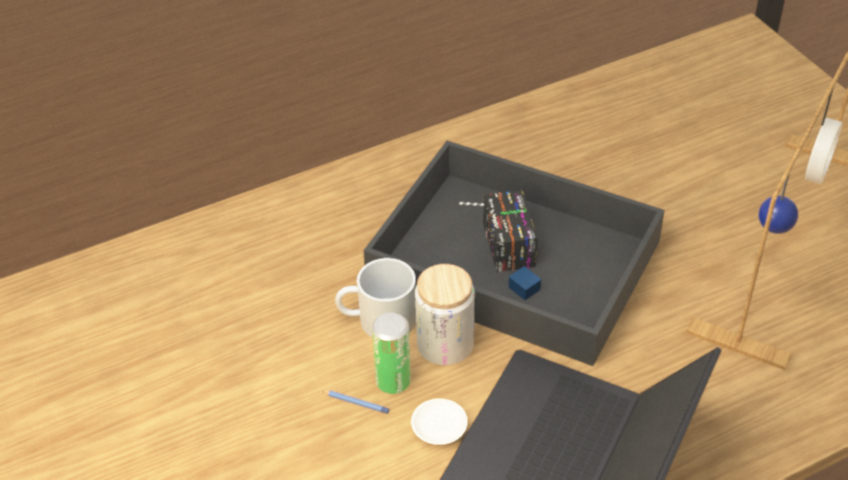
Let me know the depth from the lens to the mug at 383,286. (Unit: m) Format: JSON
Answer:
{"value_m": 2.00}
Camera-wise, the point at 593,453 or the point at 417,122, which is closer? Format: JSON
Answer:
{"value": "point at 593,453"}
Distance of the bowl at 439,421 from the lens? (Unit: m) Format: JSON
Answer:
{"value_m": 1.85}
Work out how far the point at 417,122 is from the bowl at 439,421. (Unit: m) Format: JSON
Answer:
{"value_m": 1.91}
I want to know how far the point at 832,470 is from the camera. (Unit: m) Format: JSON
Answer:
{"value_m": 2.78}
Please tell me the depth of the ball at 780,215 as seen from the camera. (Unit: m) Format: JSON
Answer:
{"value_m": 1.80}
